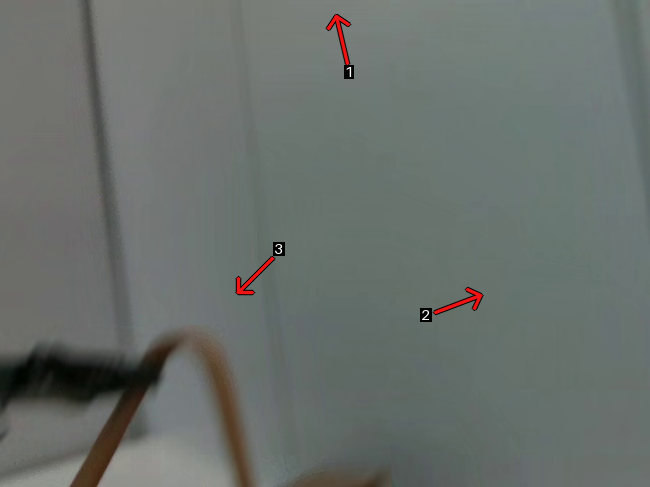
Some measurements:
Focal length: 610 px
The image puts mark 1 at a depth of 0.555 m.
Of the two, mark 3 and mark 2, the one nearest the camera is mark 2.
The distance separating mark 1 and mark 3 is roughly 0.305 m.
